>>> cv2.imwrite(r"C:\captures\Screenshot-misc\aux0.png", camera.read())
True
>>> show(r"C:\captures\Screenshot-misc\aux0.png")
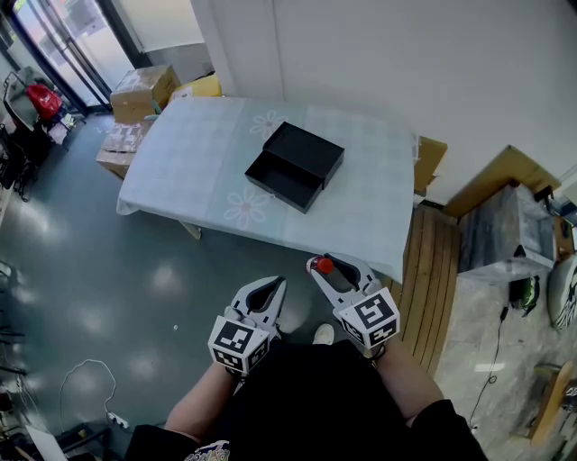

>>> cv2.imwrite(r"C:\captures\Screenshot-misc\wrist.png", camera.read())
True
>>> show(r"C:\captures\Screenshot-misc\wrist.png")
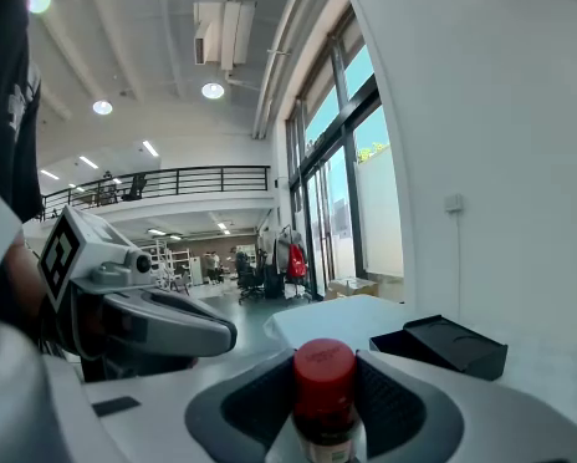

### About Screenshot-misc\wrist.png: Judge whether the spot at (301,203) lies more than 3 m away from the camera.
Yes

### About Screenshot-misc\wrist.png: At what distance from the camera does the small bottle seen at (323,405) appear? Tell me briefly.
Maybe 0.07 m.

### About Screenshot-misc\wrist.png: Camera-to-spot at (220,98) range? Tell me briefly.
About 5.16 m.

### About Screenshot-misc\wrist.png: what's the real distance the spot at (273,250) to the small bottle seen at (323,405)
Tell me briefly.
Best guess: 3.76 m.

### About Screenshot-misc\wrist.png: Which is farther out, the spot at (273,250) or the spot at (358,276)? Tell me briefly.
I think the spot at (273,250).

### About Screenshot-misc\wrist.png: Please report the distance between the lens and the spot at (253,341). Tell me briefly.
It's roughly 2.12 m from the lens.

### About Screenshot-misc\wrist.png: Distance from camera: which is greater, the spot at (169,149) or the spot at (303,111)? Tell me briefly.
It's the spot at (169,149).

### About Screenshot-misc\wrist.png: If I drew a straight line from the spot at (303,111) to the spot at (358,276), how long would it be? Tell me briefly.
3.90 m

